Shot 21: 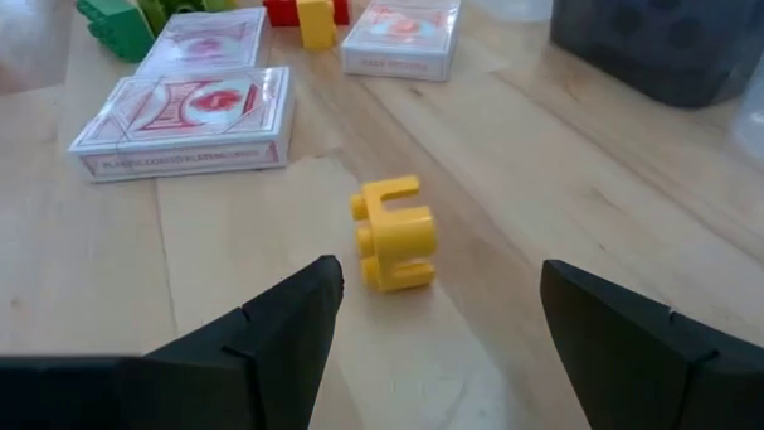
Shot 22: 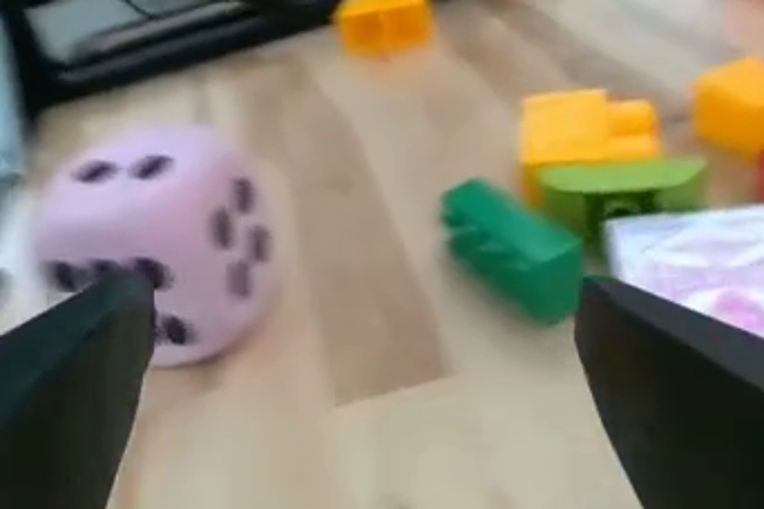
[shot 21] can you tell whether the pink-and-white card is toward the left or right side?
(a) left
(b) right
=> a
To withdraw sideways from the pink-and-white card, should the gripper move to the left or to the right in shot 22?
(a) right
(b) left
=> b
